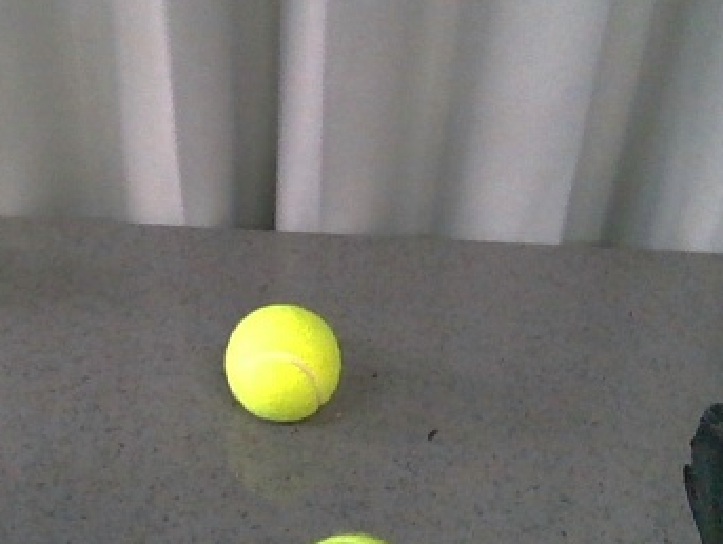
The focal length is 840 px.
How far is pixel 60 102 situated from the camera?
0.646 meters

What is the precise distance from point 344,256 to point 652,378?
0.771ft

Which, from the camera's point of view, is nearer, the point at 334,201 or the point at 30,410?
the point at 30,410

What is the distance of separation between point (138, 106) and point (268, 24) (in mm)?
119

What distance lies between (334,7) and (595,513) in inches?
14.05

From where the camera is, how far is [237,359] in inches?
18.56

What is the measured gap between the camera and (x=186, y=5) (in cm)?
57.5

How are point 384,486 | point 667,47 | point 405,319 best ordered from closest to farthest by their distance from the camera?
point 384,486 < point 405,319 < point 667,47

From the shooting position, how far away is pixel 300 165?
25.80 inches

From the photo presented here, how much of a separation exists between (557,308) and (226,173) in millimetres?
276

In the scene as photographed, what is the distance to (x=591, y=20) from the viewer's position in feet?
1.942

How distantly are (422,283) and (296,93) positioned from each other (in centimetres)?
17.0

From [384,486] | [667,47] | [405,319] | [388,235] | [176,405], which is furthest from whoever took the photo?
[388,235]

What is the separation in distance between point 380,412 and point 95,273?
0.248 m

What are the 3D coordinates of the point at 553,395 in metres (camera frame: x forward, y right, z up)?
(0.543, 0.117, -0.076)

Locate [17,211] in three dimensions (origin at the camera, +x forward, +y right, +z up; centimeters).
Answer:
(68.1, -29.0, 5.0)

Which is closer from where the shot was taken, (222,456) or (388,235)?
(222,456)

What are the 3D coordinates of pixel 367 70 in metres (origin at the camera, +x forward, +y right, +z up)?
(0.617, 0.004, 0.148)

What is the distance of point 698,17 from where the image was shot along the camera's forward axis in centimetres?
64.0

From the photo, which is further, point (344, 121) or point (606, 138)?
point (606, 138)

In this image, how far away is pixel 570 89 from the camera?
2.046ft

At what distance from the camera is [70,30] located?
615 mm

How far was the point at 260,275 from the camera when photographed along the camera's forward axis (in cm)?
63.3
